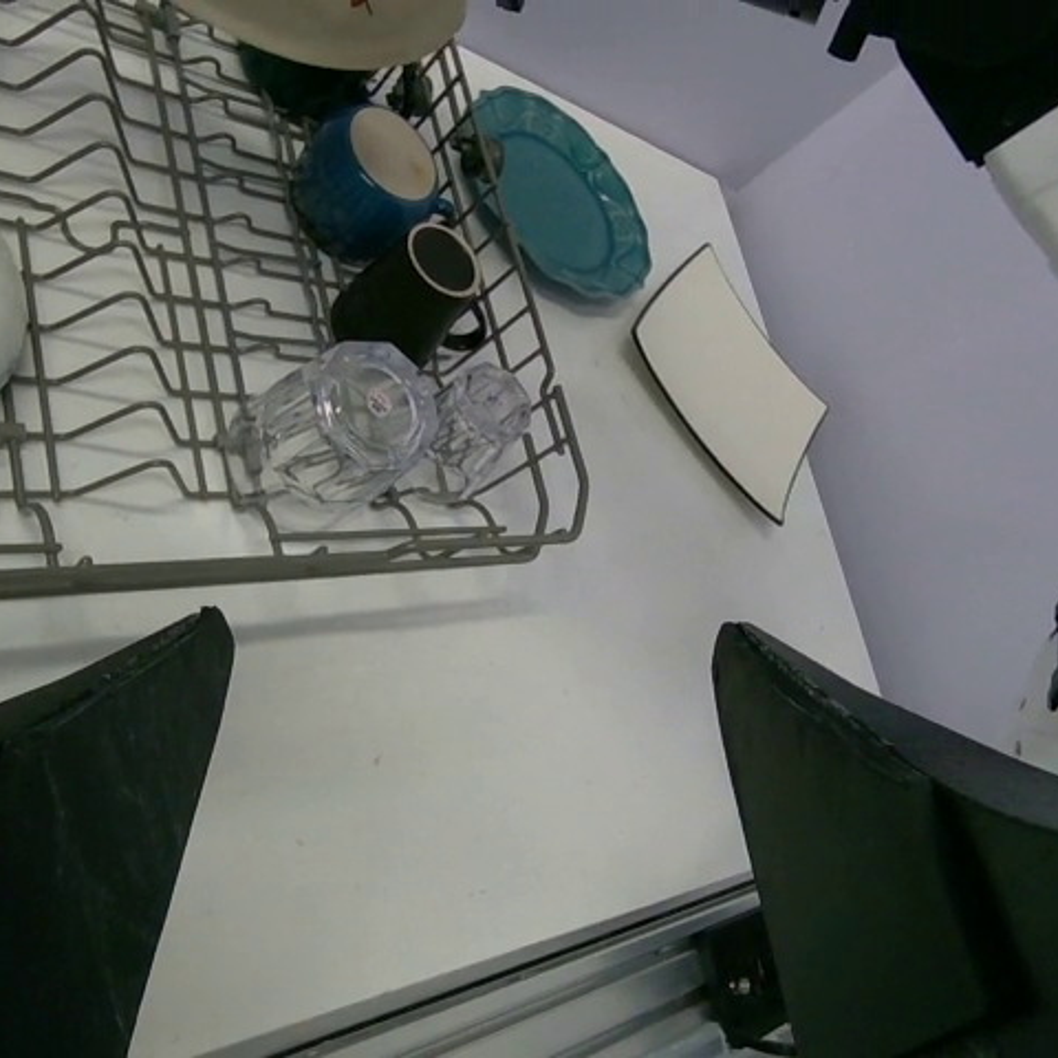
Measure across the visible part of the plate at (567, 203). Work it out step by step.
Actual size: about 20.1 cm
Opposite edges: (514, 88), (612, 298)
Apparent size = sqrt((612 - 514)^2 + (298 - 88)^2) = 232 px
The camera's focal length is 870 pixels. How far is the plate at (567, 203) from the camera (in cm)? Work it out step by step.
Depth = focal length * actual size / apparent size = 870 * 20.1 / 232 = 75.4 cm
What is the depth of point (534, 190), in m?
0.72
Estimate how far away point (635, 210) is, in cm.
78.6
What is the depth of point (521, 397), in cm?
49.8
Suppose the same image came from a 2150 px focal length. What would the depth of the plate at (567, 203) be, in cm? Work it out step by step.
Depth = focal length * actual size / apparent size = 2150 * 20.1 / 232 = 186.3 cm
